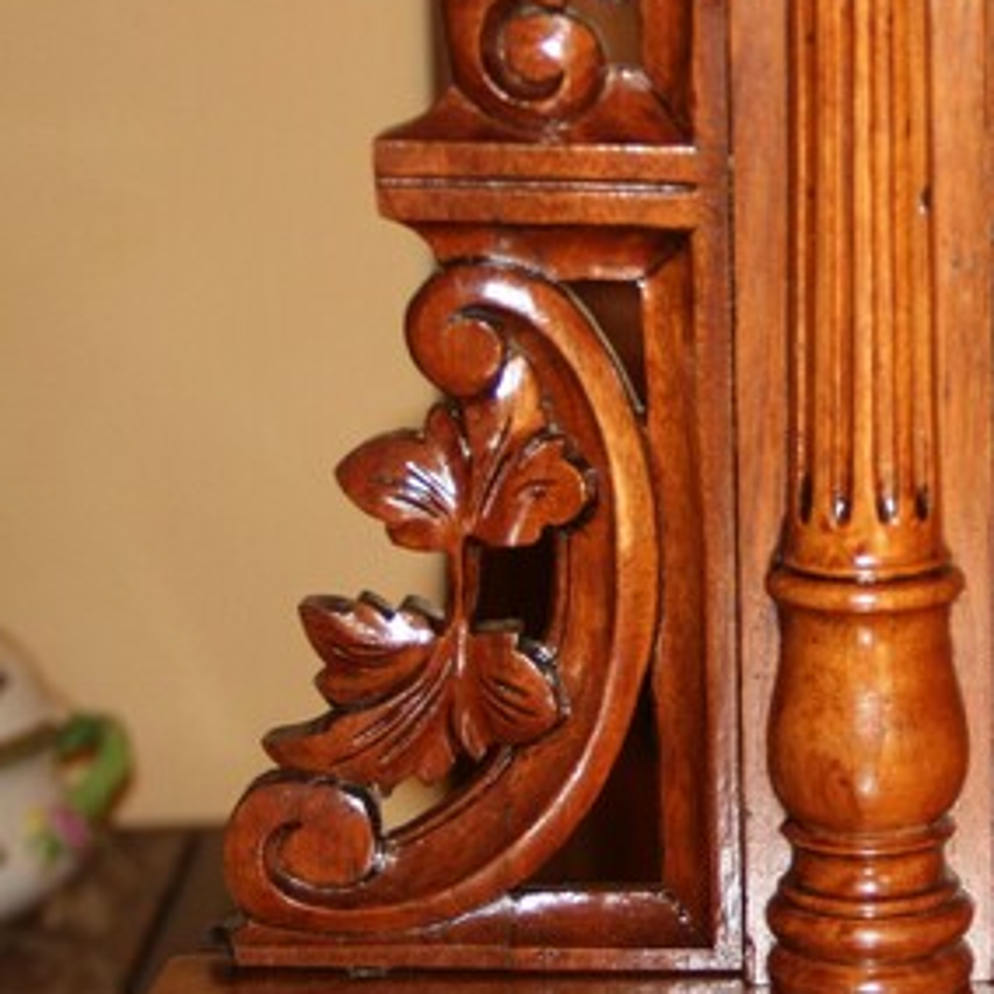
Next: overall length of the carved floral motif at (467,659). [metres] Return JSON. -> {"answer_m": 0.20}
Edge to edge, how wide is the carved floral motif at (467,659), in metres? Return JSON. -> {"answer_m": 0.10}
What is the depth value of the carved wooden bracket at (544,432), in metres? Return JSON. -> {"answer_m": 1.64}
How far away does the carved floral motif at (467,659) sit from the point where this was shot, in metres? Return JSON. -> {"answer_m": 1.65}
